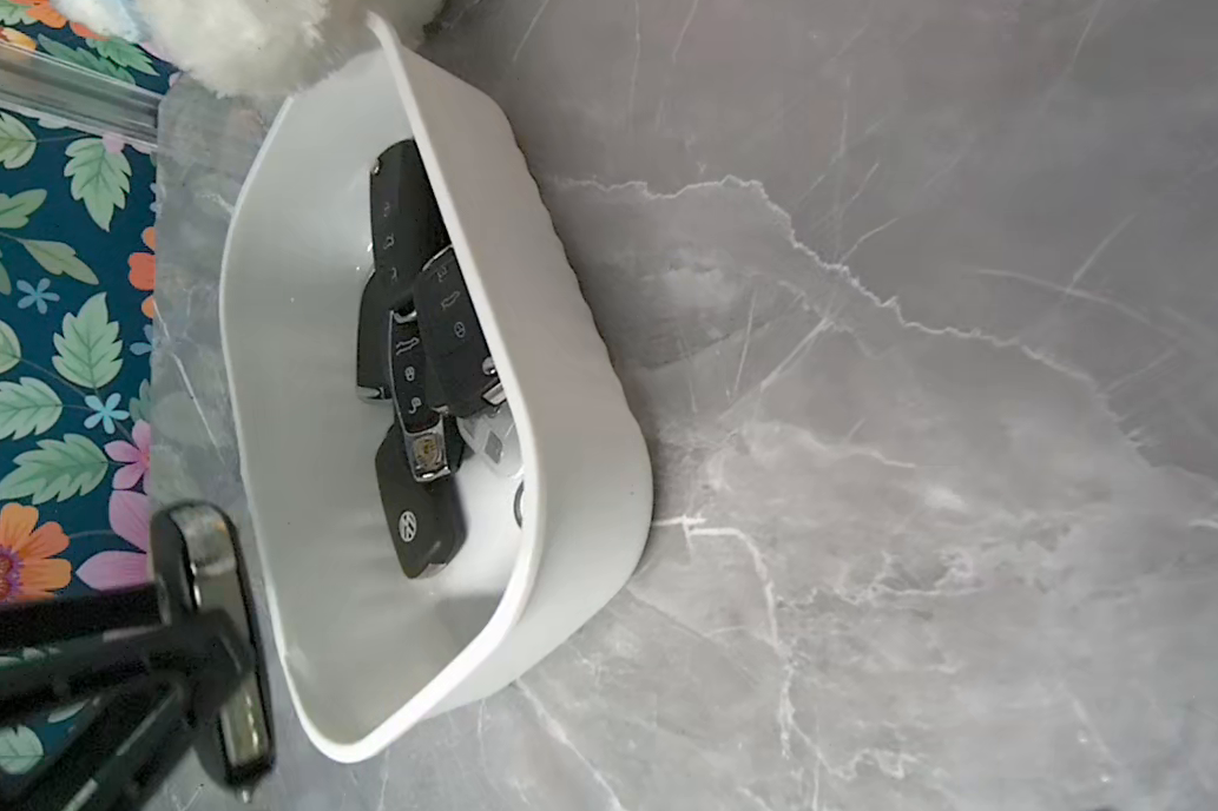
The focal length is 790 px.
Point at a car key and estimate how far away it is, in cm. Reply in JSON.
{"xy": [467, 388], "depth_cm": 27.6}
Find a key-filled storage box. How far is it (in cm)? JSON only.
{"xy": [388, 644], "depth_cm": 32.2}
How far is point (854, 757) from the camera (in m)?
0.21
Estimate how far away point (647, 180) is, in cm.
28.2
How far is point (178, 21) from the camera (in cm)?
24.6
